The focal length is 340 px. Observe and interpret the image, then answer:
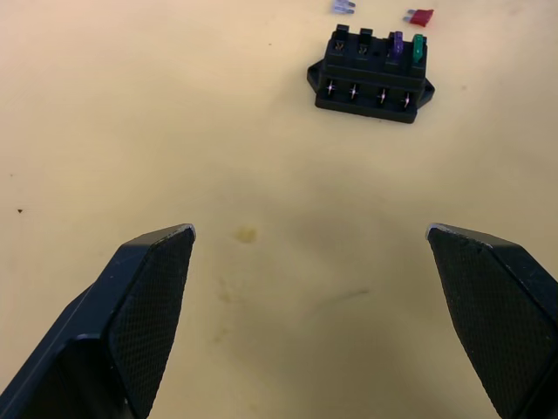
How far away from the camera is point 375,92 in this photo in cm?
20.3

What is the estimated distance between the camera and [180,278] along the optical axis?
9.2 cm

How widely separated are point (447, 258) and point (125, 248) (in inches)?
3.22

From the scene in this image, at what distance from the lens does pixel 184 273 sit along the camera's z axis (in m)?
0.097

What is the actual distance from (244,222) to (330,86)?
97 millimetres

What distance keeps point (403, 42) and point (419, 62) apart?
21 millimetres

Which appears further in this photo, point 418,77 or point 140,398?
point 418,77

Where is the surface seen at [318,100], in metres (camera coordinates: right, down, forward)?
(0.022, -0.064, 0.209)

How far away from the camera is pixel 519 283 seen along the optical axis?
0.065 meters

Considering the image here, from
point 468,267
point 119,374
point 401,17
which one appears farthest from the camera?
point 401,17

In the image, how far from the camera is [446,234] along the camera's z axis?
95 millimetres

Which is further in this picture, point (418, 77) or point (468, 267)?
point (418, 77)

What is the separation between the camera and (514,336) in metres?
0.065

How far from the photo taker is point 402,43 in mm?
194

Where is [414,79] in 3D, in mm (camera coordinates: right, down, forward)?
(74, -70, 192)

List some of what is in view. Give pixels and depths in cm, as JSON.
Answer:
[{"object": "green fuse", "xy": [418, 47], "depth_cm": 19.2}, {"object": "purple fuse", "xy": [396, 45], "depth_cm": 19.3}]

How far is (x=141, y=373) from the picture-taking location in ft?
0.218
